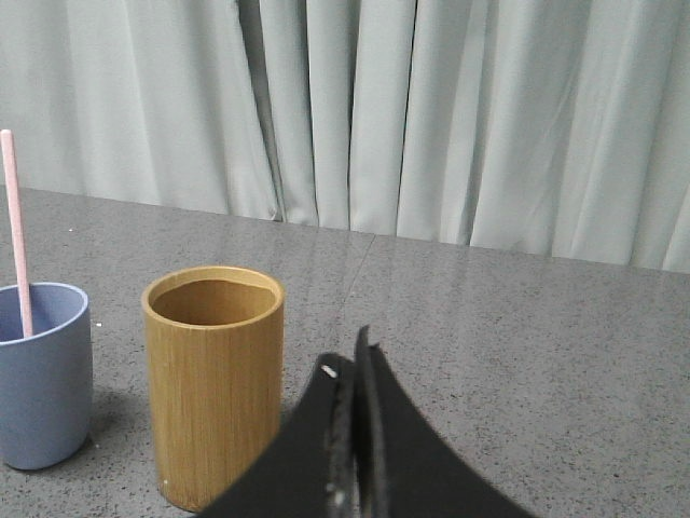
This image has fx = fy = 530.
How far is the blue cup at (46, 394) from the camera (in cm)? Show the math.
Real size ≈ 12.0 cm
Edge pixels: (46, 283), (46, 466)
Size in the image = 466 - 283 = 183 px
Depth = focal length * real size / size in the image = 530 * 12.0 / 183 = 34.8 cm
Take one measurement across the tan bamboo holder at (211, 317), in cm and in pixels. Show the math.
Real size ≈ 7.5 cm
Edge pixels: (150, 393), (280, 382)
Size in the image = sqrt((280 - 150)^2 + (393 - 382)^2) = 130 px
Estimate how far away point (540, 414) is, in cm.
43.2
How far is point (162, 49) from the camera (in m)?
0.764
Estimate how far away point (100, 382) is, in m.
0.439
